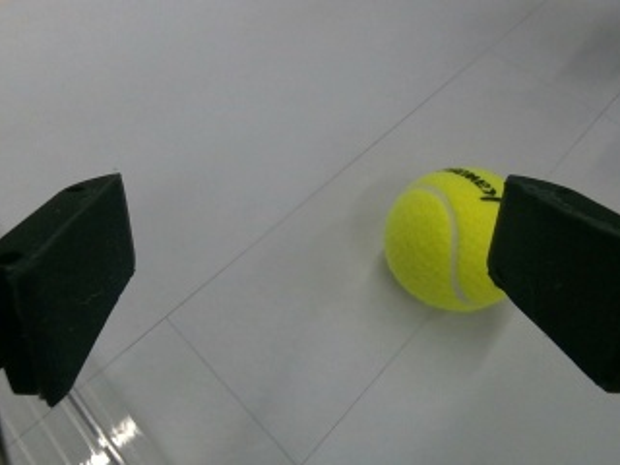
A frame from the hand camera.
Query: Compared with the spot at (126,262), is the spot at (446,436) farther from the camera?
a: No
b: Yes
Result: b
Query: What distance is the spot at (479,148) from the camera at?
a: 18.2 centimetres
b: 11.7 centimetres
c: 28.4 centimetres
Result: c
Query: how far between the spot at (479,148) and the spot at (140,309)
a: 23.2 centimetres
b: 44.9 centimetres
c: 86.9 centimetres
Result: a
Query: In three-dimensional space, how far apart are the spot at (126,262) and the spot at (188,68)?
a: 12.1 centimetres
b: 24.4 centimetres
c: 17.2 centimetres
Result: b
